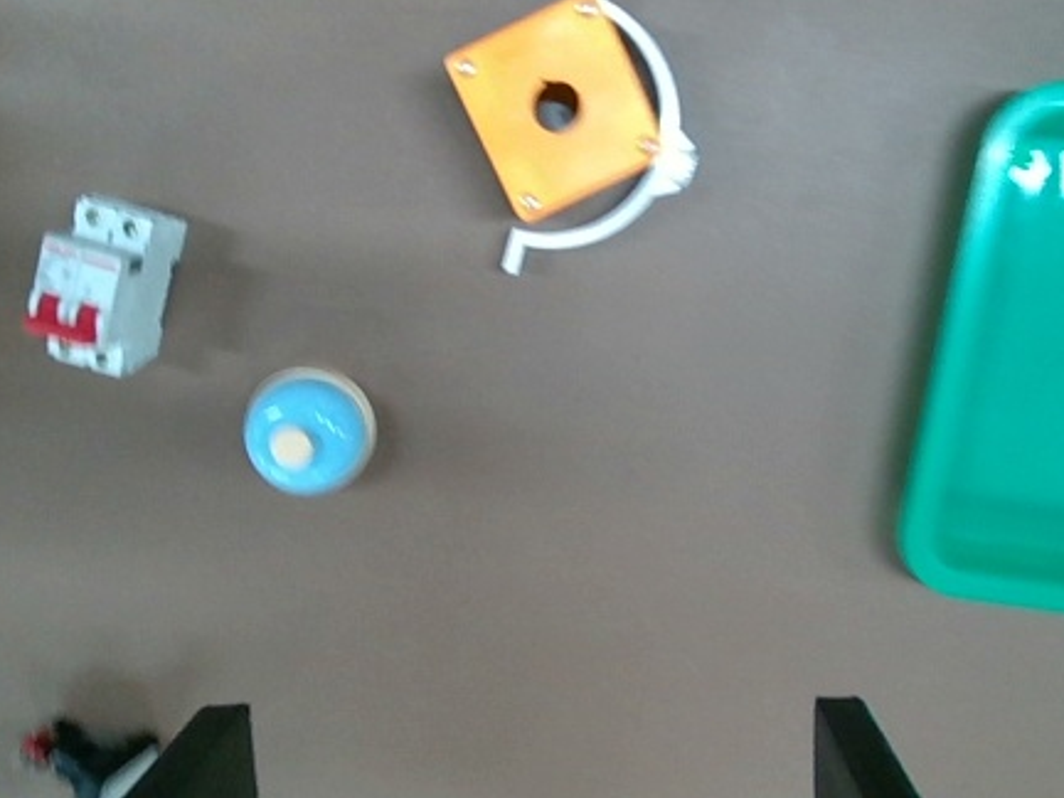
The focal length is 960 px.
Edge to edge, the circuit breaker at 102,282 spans 6.2 cm.
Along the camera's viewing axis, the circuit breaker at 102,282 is 42.4 cm out.
